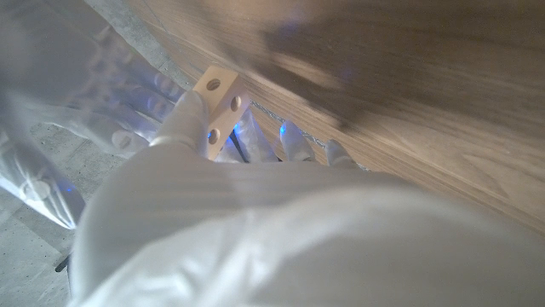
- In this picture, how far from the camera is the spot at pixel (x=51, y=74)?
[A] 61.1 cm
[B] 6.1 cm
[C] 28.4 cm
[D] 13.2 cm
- [D]
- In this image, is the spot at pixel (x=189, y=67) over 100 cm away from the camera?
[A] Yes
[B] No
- [B]
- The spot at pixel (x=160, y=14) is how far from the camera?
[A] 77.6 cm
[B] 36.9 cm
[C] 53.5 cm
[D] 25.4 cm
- [B]
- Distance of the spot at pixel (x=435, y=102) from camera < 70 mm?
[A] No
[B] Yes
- [A]
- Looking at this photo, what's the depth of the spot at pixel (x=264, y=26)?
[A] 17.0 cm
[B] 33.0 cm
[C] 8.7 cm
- [A]
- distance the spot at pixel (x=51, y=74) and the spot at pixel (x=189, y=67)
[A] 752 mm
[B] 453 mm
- [B]
